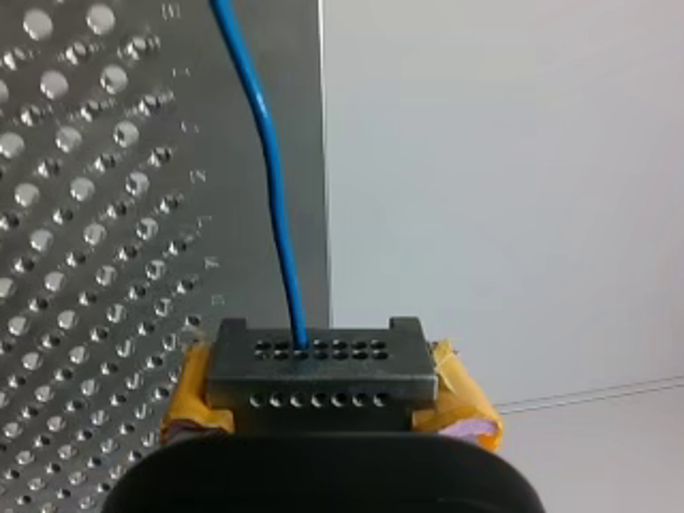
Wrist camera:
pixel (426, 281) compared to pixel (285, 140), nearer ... Pixel (285, 140).
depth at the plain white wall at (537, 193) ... 112.1 centimetres.
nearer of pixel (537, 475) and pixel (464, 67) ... Pixel (464, 67).
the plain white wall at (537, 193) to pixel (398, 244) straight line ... 25.0 centimetres.
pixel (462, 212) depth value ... 111.1 centimetres.
